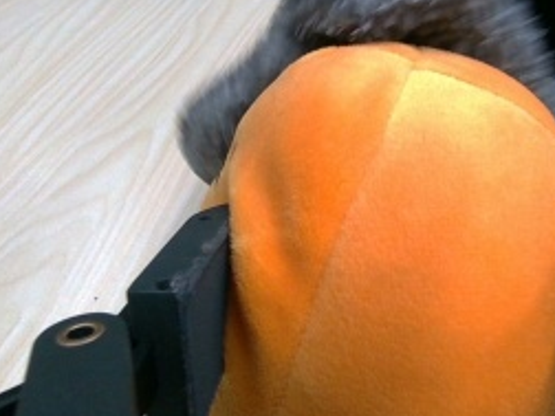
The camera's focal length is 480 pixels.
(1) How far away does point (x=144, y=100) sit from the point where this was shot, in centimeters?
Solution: In this image, the depth of point (x=144, y=100) is roughly 31.6 centimeters.
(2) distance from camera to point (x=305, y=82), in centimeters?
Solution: Point (x=305, y=82) has a depth from the camera of 8.9 centimeters.
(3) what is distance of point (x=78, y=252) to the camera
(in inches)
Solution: Along the camera's viewing axis, point (x=78, y=252) is 9.1 inches out.
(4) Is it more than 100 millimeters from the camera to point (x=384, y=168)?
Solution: No.
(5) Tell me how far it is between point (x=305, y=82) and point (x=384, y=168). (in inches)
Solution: Straight-line distance, point (x=305, y=82) to point (x=384, y=168): 0.9 inches.
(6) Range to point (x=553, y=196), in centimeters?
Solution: In camera coordinates, point (x=553, y=196) has a depth of 7.9 centimeters.
